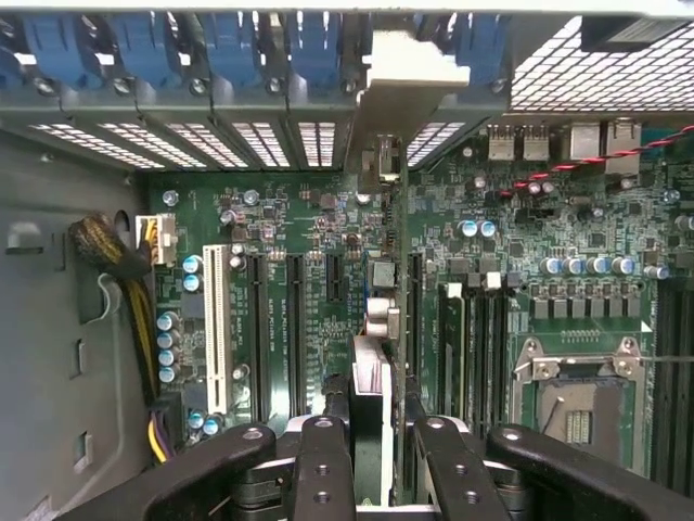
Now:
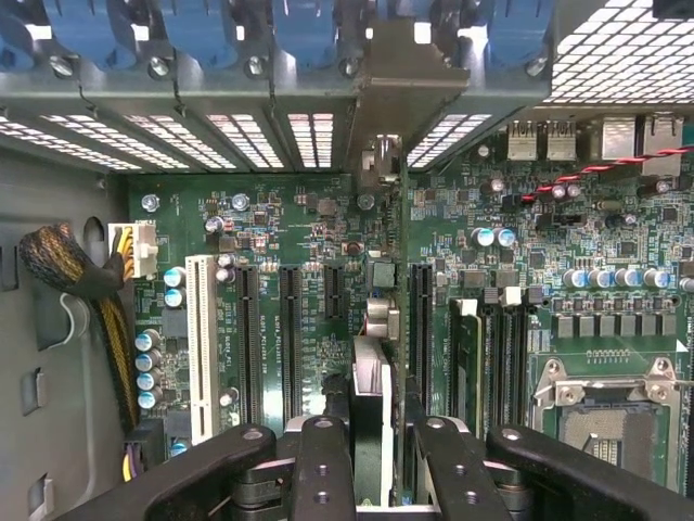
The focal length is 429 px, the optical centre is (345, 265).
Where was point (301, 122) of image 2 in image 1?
[309, 128]
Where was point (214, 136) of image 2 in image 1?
[234, 140]
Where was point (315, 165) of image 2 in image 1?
[317, 164]
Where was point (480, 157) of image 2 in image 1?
[465, 158]
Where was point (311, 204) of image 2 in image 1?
[314, 199]
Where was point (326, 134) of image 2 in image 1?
[329, 138]
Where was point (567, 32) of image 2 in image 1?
[526, 55]
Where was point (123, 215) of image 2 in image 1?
[144, 209]
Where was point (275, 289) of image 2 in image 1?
[282, 275]
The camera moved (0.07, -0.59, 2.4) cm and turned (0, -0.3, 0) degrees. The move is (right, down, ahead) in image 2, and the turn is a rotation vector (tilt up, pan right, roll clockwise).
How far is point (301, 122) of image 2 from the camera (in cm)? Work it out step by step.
Match in image 1: (309, 128)
Lens distortion: small
With the camera's turn undone = (309, 128) rotated by (0, 0.3, 0) degrees = (311, 128)
Disparity in x = 311 − 301 = 10 px
Pixels from centre = 311 − 345 = -34 px
Depth = (focal length × move right − pixels from centre × move ahead) / disparity = (429 × 0.07 − (-34) × 2.4) / 10 = (30.03 − (-81.6)) / 10 = 111.63 / 10 = 11.2 cm
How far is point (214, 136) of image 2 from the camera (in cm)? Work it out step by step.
Match in image 1: (234, 140)
Lens distortion: small
With the camera's turn undone = (234, 140) rotated by (0, 0.3, 0) degrees = (236, 140)
Disparity in x = 236 − 214 = 22 px
Pixels from centre = 236 − 345 = -109 px
Depth = (focal length × move right − pixels from centre × move ahead) / disparity = (429 × 0.07 − (-109) × 2.4) / 22 = (30.03 − (-261.6)) / 22 = 291.63 / 22 = 13.3 cm
